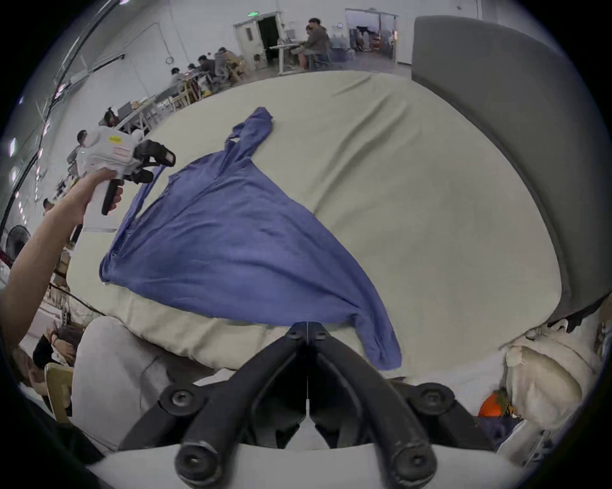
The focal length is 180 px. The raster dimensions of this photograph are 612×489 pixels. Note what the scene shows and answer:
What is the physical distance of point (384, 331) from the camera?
0.175m

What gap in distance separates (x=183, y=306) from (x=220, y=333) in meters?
0.084

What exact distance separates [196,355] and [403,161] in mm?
477

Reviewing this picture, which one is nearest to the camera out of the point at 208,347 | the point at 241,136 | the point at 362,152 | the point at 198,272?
the point at 208,347

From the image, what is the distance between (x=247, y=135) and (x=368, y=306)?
1.486ft

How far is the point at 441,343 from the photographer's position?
6.28 inches

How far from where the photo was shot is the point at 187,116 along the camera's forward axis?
744mm

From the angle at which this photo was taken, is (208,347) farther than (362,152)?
No

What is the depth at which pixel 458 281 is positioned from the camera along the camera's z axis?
18.9 centimetres

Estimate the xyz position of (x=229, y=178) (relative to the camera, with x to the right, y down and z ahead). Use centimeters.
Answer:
(-15.4, -13.5, 33.1)

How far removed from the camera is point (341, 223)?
0.833 feet

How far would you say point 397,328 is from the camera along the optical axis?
0.591ft

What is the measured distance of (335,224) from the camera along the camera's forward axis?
25.4 cm

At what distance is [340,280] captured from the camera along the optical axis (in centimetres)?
21.4

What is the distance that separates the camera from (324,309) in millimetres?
200

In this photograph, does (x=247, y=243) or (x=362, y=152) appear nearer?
(x=247, y=243)

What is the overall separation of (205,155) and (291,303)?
1.470 ft

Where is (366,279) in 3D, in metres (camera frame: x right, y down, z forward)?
(0.073, 0.042, 0.208)

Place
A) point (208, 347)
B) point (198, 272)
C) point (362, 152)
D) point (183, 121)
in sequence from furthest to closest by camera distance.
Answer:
point (183, 121) > point (362, 152) > point (198, 272) > point (208, 347)

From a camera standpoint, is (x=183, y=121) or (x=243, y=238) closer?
(x=243, y=238)

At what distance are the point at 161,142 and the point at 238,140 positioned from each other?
610 millimetres

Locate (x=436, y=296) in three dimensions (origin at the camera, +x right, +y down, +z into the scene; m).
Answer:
(0.168, 0.067, 0.188)

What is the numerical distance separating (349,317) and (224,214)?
0.251 meters
